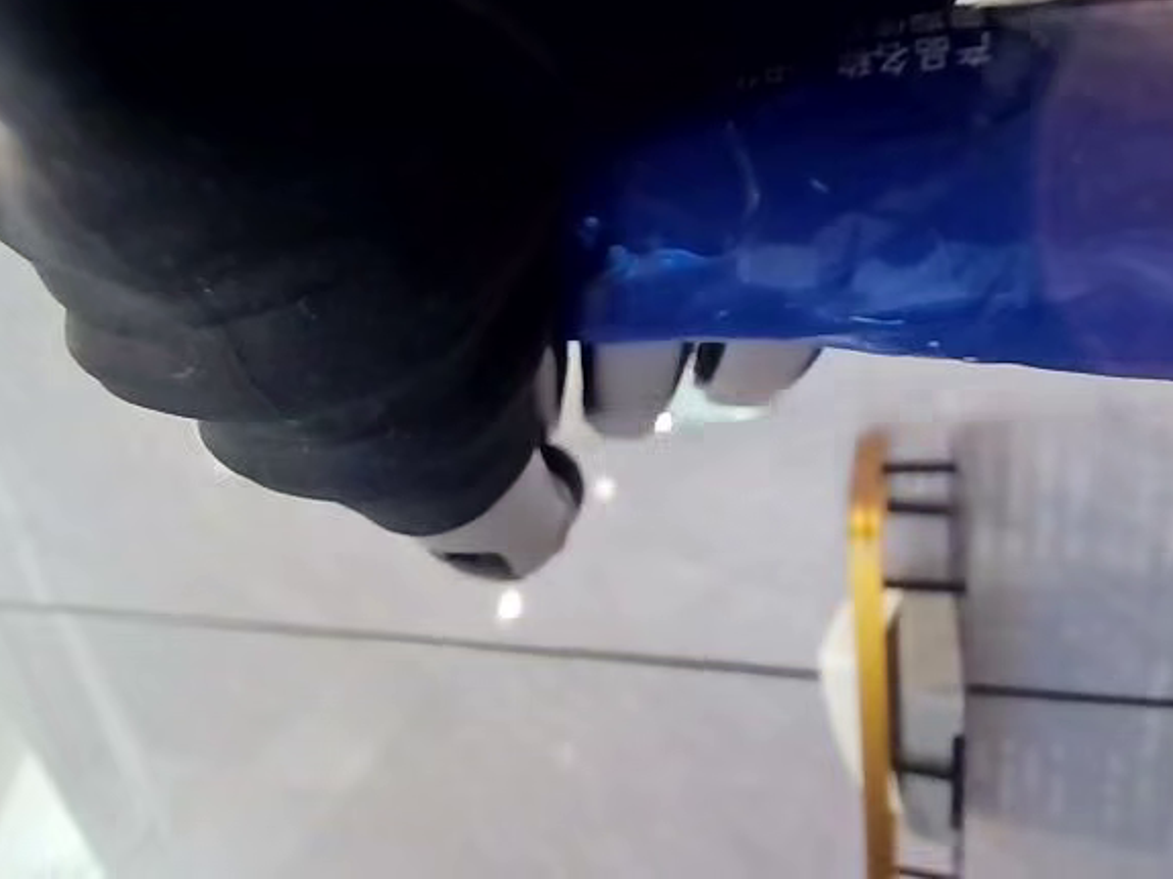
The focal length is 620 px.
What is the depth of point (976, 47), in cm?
7.1
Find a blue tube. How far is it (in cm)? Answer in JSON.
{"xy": [992, 186], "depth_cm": 7.3}
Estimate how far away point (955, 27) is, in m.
0.073
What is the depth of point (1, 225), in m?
0.064
